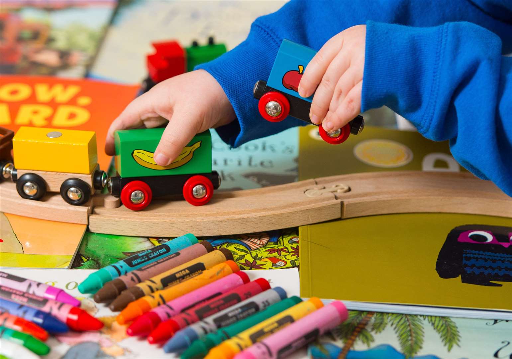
farther object (the children's book at (372,153) | the orange crayon at (175,291)): children's book
dist the children's book at (372,153) to the orange crayon at (175,291) (m): 0.296
